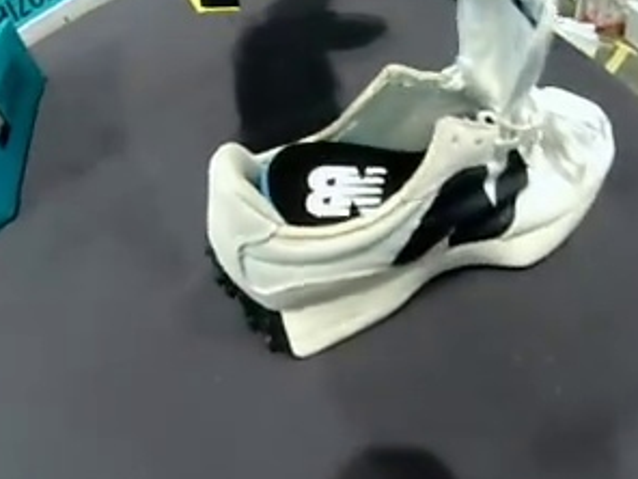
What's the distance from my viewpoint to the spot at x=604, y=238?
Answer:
It's roughly 28.2 centimeters from the lens.
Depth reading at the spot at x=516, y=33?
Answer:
Depth: 21.2 centimeters.
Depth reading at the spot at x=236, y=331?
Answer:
The spot at x=236, y=331 sits about 28.6 centimeters away.
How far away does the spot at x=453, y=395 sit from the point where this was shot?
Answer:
The camera is 23.6 centimeters from the spot at x=453, y=395.
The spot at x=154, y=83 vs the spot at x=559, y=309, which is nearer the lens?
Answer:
The spot at x=559, y=309, by the look of it.
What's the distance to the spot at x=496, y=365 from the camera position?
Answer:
Looks like 24.2 centimeters.
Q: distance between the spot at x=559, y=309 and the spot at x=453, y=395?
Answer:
I get 9.1 centimeters.
